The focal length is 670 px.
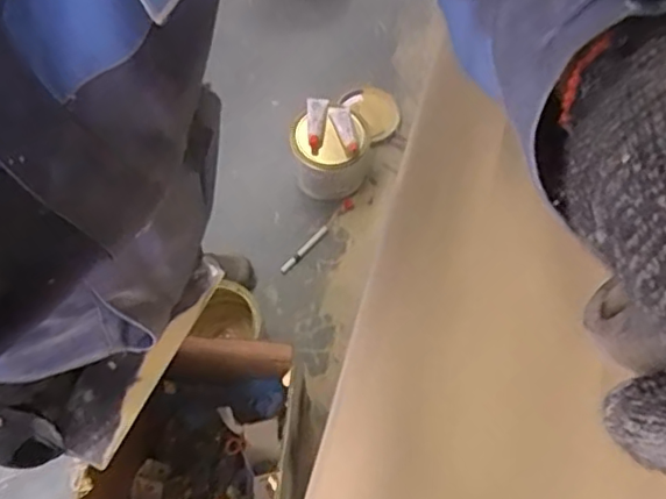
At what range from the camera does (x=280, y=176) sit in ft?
4.905

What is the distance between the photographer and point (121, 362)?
91.4 centimetres

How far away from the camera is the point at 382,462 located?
0.926 feet

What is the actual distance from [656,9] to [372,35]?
1.635 m

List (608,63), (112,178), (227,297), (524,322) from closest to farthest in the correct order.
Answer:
(608,63) → (524,322) → (112,178) → (227,297)

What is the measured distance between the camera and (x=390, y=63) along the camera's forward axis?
1652mm

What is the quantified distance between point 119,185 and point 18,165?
0.050 metres

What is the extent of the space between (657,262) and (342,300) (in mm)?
1288

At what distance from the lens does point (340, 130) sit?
1405mm

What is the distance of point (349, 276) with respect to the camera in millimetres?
1406

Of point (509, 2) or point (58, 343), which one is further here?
point (58, 343)

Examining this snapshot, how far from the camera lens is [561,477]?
0.198 metres

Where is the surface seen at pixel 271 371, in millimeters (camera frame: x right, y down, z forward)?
(-108, 216, 1180)

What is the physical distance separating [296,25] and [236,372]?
38.00 inches

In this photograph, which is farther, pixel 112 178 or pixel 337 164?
pixel 337 164

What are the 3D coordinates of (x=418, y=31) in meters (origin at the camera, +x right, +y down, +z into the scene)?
(0.215, -0.547, 1.678)

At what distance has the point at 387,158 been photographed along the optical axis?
153.4 centimetres

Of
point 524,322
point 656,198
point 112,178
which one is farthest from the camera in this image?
point 112,178

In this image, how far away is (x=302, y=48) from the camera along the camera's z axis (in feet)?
5.565

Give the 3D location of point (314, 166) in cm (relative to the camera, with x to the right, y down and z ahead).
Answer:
(-3.8, -17.4, 140.2)

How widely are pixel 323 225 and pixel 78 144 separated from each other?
3.823 feet

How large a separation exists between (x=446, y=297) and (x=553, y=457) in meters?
0.104

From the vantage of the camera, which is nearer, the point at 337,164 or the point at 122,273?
the point at 122,273
